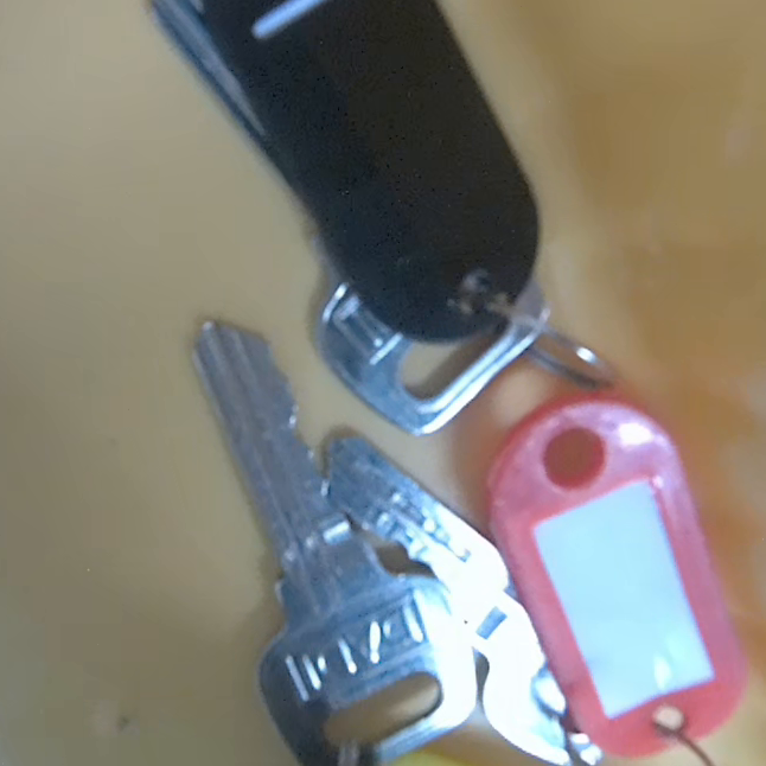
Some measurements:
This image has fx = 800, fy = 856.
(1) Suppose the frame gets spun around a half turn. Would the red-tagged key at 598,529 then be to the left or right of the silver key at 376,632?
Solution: left
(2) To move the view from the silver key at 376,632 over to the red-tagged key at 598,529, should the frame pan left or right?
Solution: right
